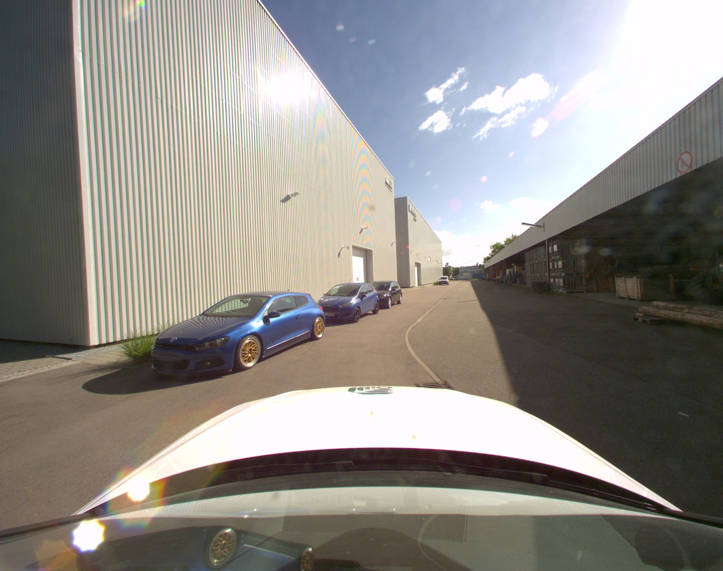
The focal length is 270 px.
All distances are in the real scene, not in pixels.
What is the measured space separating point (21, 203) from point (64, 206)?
209 cm

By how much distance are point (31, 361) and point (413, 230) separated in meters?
45.6

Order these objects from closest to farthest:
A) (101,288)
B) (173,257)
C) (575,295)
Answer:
1. (101,288)
2. (173,257)
3. (575,295)

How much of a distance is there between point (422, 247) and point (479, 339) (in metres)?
50.8

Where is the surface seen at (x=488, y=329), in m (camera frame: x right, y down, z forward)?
(3.29, 1.22, 7.30)

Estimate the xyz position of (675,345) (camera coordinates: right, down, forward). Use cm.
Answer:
(549, 108, 481)

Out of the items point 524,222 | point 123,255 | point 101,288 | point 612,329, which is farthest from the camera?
point 524,222

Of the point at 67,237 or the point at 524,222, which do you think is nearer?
the point at 67,237

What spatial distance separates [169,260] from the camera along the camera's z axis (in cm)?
845

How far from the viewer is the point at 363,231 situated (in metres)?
24.3

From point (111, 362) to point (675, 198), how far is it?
25.4 metres

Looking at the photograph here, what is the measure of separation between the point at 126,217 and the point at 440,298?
18.8 metres

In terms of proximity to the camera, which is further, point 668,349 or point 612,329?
point 612,329

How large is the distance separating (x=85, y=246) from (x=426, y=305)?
1436 centimetres

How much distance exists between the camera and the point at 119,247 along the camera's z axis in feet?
23.6

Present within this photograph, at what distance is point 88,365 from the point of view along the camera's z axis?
17.9 feet

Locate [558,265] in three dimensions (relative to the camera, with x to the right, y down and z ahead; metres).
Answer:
(12.87, -1.22, 18.13)

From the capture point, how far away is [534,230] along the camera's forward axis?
78.0 feet

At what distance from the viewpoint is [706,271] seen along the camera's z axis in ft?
28.2

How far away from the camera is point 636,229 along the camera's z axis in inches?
956

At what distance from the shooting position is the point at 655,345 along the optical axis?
481 centimetres

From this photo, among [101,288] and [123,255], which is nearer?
[101,288]

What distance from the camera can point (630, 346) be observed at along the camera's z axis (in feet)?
16.1
